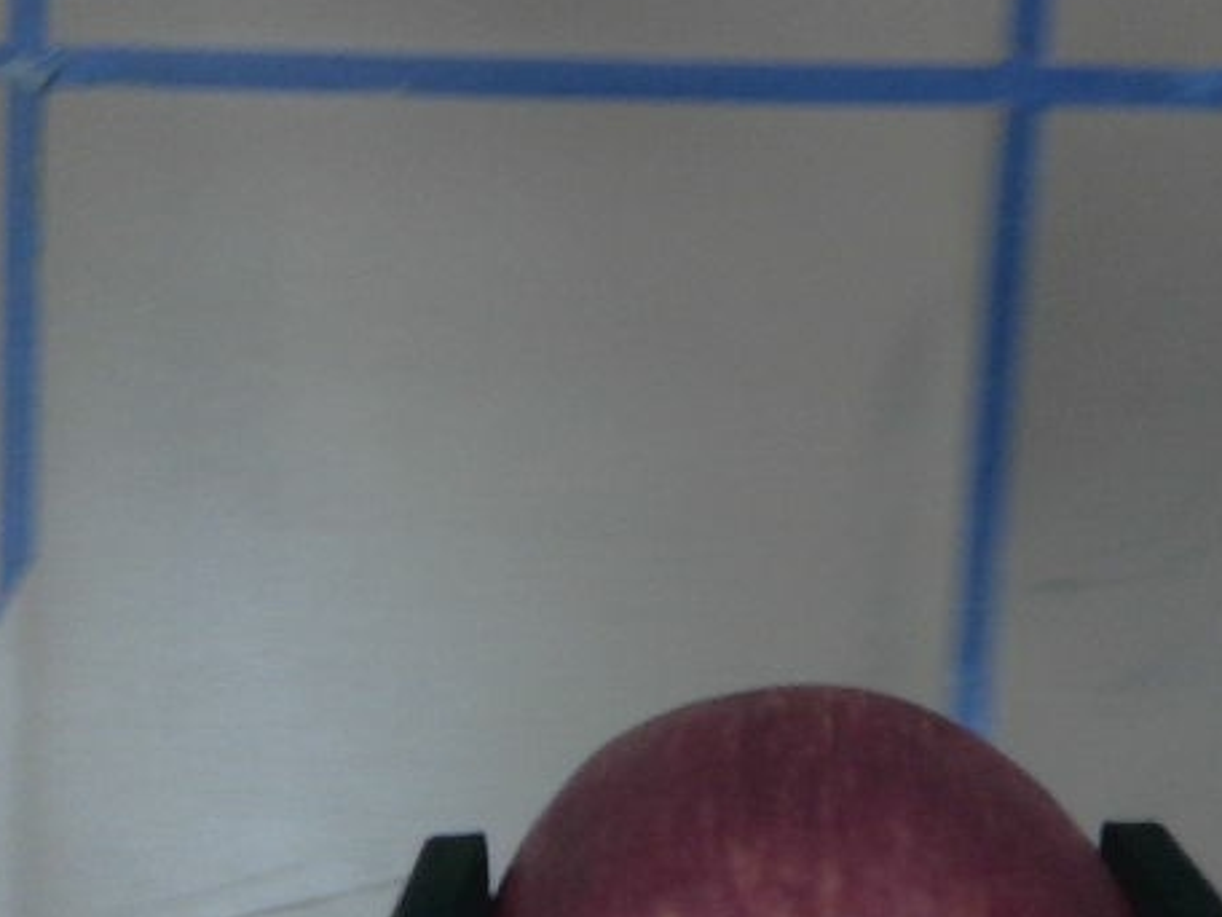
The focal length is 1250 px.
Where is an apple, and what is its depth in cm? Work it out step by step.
Position in the image: (807, 878)
Opposite edges: (505, 879), (1110, 879)
Size in pixels = 1110 − 505 = 605 px
Physical size ≈ 6.9 cm
Distance from the camera = focal length × physical size ÷ size in pixels = 1250 × 6.9 ÷ 605 = 14.3 cm
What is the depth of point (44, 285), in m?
0.31
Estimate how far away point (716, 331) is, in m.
0.30
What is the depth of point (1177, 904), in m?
0.13
